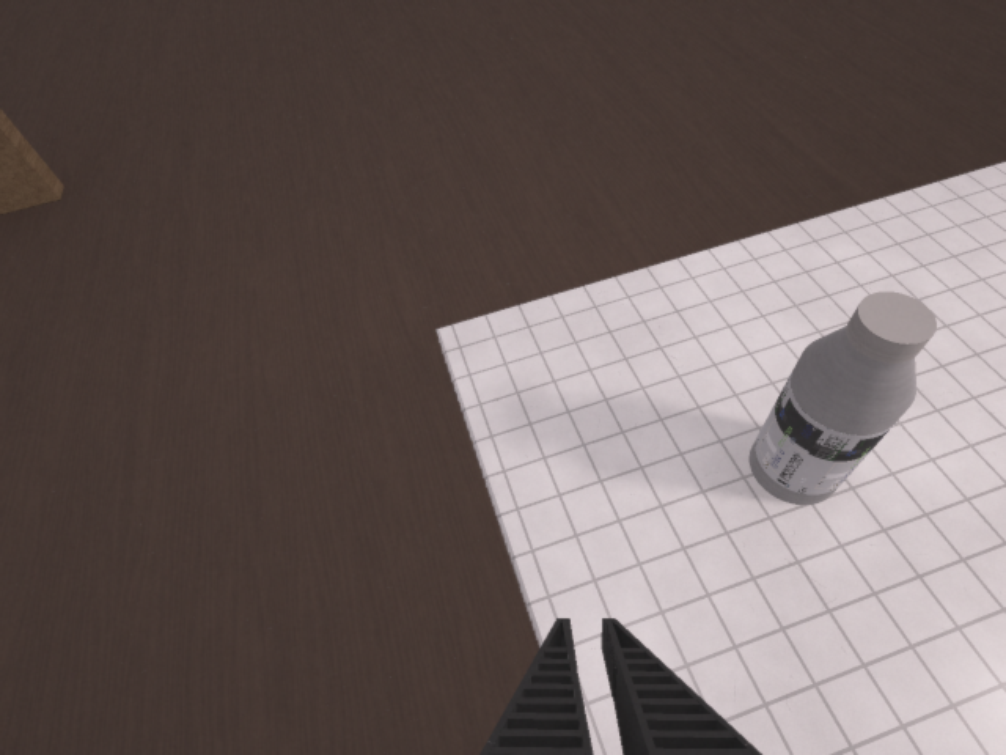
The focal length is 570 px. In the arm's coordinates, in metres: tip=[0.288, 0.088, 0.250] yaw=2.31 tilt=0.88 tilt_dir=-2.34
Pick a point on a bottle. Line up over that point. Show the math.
Bottle: at (841, 400)
Where the gripper would land if lowered straight down: (575, 707)
Offset right in the picture ≈ 0.129 m
Offset up in the picture ≈ 0.111 m
Picture right, in the arm's axes = (cos(yaw), sin(yaw)) = (cos(2.31), sin(2.31)) = (-0.674, 0.739)
Picture up, in the arm's axes = (-sin(yaw), cos(yaw)) = (-0.739, -0.674)
Move = offset right × picture right + offset up × picture up = 0.129 × (-0.674, 0.739) + 0.111 × (-0.739, -0.674) = (-0.169, 0.021) m
Goal = tip + move = (0.288, 0.088) + (-0.169, 0.021) = (0.119, 0.109) m
Length of the move = √((-0.169)² + 0.021²) = 0.170 m
Lined up before the move (within 0.02 m)? 0.170 ≥ 0.02, so no
